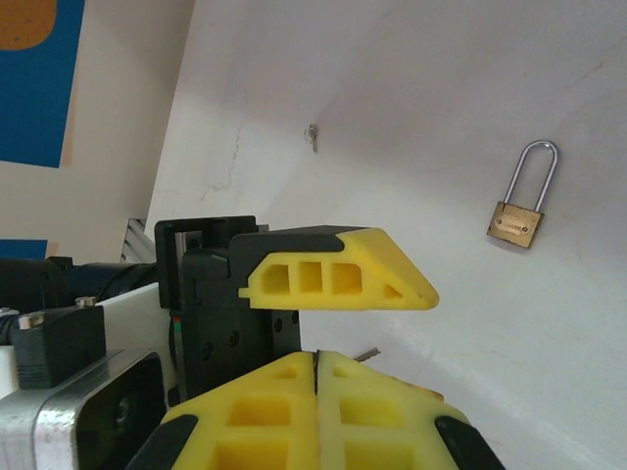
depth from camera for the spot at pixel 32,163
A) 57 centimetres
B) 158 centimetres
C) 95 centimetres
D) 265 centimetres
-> A) 57 centimetres
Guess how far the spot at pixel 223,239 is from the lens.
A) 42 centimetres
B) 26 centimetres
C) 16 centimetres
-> C) 16 centimetres
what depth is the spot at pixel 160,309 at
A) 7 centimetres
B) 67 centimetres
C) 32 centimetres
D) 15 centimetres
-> D) 15 centimetres
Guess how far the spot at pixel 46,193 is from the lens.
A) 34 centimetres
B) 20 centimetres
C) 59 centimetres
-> C) 59 centimetres
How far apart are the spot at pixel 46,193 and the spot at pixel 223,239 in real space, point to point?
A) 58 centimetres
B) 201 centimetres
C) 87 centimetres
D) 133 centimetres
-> A) 58 centimetres
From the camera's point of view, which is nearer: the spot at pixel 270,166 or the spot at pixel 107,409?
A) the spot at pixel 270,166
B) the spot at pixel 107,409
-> B) the spot at pixel 107,409
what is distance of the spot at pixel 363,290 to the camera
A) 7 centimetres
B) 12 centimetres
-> B) 12 centimetres
